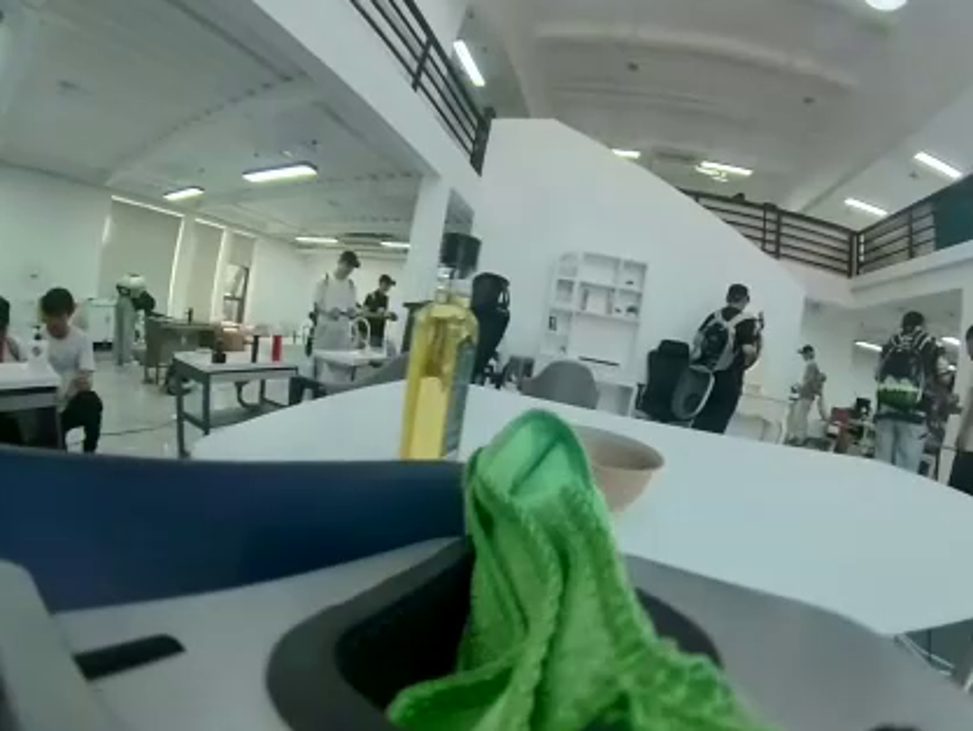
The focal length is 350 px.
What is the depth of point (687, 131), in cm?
567.9
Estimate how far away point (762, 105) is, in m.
4.305
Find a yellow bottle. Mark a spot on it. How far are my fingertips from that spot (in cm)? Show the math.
Where the fingertips would meet: at (478, 532), depth ~ 10.7 cm
Yellow bottle: at (443, 345), depth ~ 27.0 cm
Ahead = object depth - fingertip depth = 27.0 - 10.7 = 16.3 cm
Right of the fingertips ~ -3.7 cm
Down from the fingertips ~ -7.0 cm
Straight-line distance = sqrt(ahead**2 + right**2 + down**2) = sqrt(16.3**2 + (-3.7)**2 + (-7.0)**2) = 18.1 cm
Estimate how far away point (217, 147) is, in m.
2.885
